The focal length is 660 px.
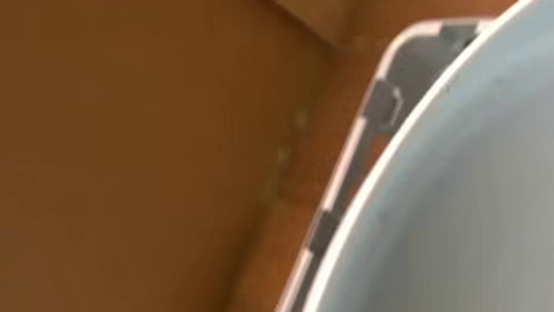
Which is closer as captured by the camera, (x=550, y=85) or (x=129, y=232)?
(x=550, y=85)

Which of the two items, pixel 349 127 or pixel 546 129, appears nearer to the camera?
pixel 546 129

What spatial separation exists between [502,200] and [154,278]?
1.729 ft

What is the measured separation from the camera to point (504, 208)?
0.381 feet

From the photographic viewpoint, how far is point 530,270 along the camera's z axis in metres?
0.119

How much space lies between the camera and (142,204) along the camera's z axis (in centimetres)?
60.0

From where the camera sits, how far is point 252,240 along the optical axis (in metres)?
0.659

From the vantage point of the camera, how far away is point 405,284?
0.371 feet

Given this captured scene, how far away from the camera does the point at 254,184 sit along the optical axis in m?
0.662

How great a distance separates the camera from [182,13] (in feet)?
2.029

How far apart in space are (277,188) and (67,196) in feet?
0.682

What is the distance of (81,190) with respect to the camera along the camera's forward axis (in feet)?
1.867

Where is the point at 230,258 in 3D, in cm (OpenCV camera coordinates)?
(-4.6, 10.3, 64.8)

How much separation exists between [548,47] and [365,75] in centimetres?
52.8

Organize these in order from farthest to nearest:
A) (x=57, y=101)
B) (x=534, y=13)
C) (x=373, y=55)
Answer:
(x=373, y=55)
(x=57, y=101)
(x=534, y=13)

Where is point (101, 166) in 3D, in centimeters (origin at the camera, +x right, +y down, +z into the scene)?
(-15.4, 1.0, 57.9)

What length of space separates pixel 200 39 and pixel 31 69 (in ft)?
0.523

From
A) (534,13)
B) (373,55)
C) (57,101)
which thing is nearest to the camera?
(534,13)

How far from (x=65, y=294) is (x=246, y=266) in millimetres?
178

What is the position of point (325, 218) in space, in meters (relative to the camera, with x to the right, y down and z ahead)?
(0.033, 0.043, 0.440)

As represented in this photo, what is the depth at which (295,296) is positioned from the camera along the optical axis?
0.437 metres

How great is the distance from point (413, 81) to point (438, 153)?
352 millimetres

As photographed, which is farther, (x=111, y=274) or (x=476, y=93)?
(x=111, y=274)
